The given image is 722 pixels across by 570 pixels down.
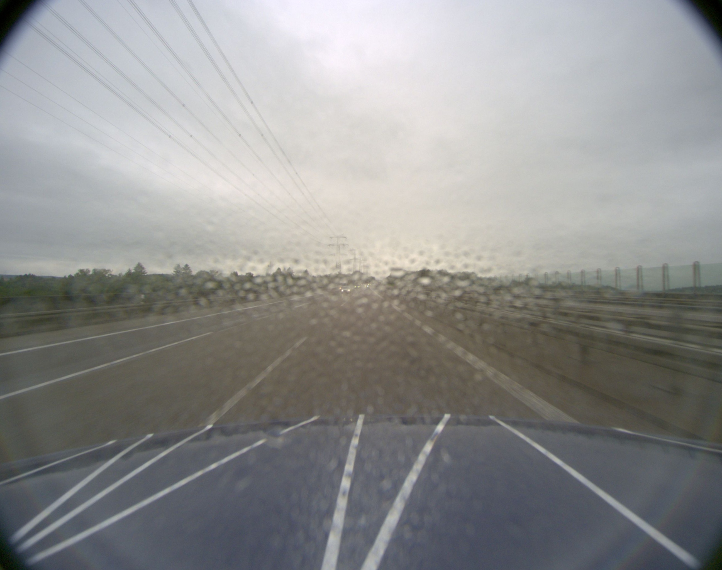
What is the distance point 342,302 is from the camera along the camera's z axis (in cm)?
2436

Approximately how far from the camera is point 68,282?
7768 cm

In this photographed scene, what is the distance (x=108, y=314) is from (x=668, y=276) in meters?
41.3

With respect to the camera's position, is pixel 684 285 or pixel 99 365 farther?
pixel 684 285

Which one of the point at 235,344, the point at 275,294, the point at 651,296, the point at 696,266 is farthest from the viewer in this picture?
the point at 275,294

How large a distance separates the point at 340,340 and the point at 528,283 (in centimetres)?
4167

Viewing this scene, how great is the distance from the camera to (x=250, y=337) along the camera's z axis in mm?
8613

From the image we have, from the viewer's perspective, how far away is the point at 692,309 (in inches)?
761

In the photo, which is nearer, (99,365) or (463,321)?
(99,365)

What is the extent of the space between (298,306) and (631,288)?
102ft

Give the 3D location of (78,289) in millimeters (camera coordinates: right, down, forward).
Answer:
(-87491, 620, 78261)

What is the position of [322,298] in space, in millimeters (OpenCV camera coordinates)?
(-5217, 1379, 32965)

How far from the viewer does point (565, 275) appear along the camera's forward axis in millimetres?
32333

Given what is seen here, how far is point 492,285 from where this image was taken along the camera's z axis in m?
51.4

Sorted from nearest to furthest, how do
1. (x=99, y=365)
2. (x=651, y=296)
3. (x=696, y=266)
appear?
(x=99, y=365) → (x=696, y=266) → (x=651, y=296)

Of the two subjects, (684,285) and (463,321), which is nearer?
(463,321)

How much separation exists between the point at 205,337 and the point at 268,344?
10.0ft

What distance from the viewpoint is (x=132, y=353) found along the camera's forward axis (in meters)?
6.87

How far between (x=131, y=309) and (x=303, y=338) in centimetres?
1396

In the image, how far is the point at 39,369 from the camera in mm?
5736

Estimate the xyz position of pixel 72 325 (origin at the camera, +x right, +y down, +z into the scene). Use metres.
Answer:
(-13.91, 1.81, 12.17)

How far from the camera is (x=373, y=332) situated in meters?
8.93

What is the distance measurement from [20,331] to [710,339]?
21344mm
